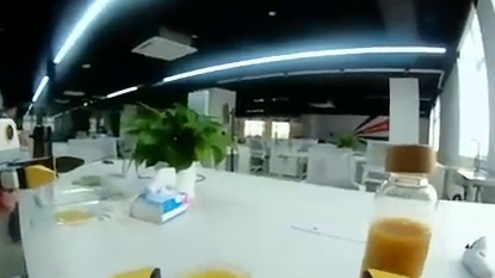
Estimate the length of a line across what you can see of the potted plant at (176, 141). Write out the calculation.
Physical size ≈ 19.1 cm
Endpoints: (161, 165), (195, 113)
Size in the image = √((195 - 161)² + (165 - 113)²) = 62 px
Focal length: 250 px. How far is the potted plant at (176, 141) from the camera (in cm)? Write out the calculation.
Distance = focal length × physical size / size in the image = 250 × 19.1 / 62 = 77.0 cm
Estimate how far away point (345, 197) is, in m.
0.931
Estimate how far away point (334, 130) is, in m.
5.060
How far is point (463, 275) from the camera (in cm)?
31.1
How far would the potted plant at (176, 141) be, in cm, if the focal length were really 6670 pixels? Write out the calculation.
Distance = focal length × physical size / size in the image = 6670 × 19.1 / 62 = 2054.8 cm
